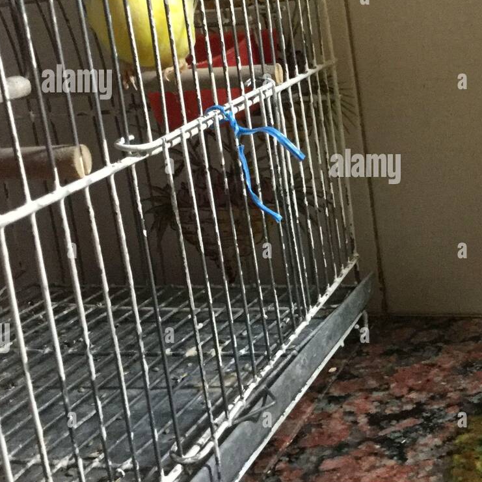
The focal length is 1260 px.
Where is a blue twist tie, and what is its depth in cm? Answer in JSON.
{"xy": [242, 151], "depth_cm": 72.9}
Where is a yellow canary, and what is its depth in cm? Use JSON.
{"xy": [139, 10], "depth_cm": 77.8}
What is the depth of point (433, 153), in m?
0.917
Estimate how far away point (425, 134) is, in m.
0.916
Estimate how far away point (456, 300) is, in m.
0.940
